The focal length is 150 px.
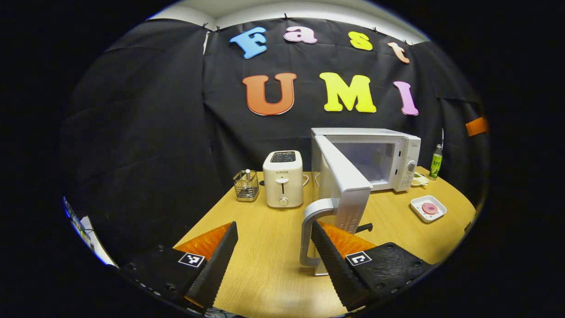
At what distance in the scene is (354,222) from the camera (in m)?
0.122

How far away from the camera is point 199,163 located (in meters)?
0.753

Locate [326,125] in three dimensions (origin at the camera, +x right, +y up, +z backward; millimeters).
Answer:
(258, 222, -800)

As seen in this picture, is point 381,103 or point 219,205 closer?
point 219,205

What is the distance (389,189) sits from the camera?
1.577 ft

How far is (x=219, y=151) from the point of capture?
0.847m

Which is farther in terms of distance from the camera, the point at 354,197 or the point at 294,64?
the point at 294,64

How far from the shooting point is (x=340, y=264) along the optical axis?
0.210 ft

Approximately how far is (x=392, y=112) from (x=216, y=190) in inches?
51.73

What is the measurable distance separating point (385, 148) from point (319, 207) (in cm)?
51.2

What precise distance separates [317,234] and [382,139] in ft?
1.457

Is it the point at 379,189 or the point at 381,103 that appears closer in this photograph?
the point at 379,189

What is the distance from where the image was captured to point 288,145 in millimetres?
827

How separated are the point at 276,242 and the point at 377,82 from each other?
112.8 cm

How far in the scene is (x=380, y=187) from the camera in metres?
0.472

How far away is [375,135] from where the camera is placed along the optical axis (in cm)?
40.4

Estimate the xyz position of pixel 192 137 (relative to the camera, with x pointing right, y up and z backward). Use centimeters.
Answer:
(-50.6, 14.1, -70.9)

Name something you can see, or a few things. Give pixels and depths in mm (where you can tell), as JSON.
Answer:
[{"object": "light wooden tabletop", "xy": [270, 251], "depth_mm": 278}, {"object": "small wire basket", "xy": [246, 185]}, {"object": "square white plate", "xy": [428, 209]}, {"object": "cream two-slot toaster", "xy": [282, 184], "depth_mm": 433}]
